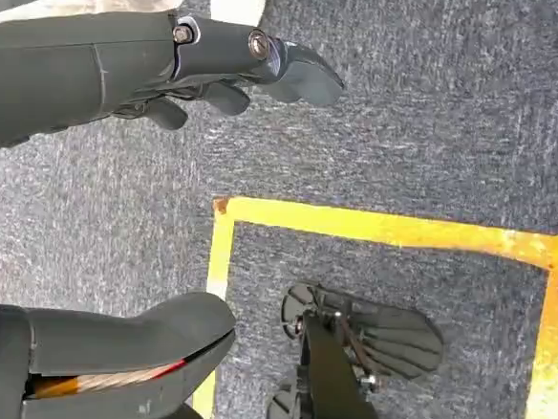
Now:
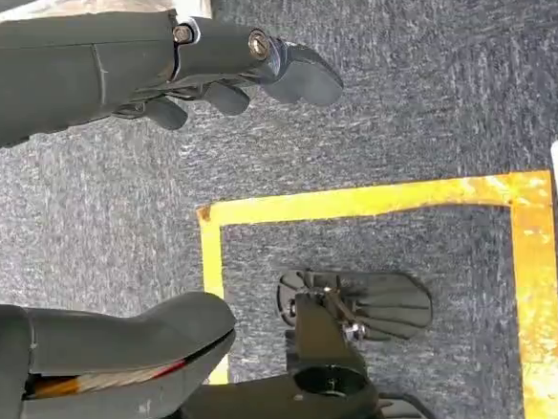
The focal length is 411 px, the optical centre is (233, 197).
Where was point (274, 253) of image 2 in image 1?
[287, 260]
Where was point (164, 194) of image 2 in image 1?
[182, 175]
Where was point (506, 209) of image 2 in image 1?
[544, 272]
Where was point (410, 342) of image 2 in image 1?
[411, 381]
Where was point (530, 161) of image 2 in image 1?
out of view
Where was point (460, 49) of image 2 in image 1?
[533, 91]
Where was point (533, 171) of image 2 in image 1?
out of view
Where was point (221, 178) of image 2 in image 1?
[245, 172]
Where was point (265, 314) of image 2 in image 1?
[265, 319]
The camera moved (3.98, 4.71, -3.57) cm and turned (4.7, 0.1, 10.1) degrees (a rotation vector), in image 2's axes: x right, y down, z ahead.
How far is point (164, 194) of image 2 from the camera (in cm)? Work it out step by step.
In image 1: (182, 175)
Lens distortion: small
Corrected for the turn = (182, 175) rotated by (-4.7, -0.1, -10.1) degrees = (181, 218)
Disparity in y = 218 - 194 = 24 px
Pixels from centre = 218 - 197 = 21 px
Depth = (focal length * move down - pixels from centre * move ahead) / disparity = (411 * 4.71 - 21 * (-3.57)) / 24 = (1935.81 - (-74.97)) / 24 = 2010.78 / 24 = 83.8 cm
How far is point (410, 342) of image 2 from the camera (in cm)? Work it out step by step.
In image 1: (411, 381)
Lens distortion: small
Corrected for the turn = (411, 381) rotated by (-4.7, -0.1, -10.1) degrees = (451, 387)
Disparity in y = 387 - 342 = 45 px
Pixels from centre = 387 - 197 = 190 px
Depth = (focal length * move down - pixels from centre * move ahead) / disparity = (411 * 4.71 - 190 * (-3.57)) / 45 = (1935.81 - (-678.3)) / 45 = 2614.11 / 45 = 58.1 cm
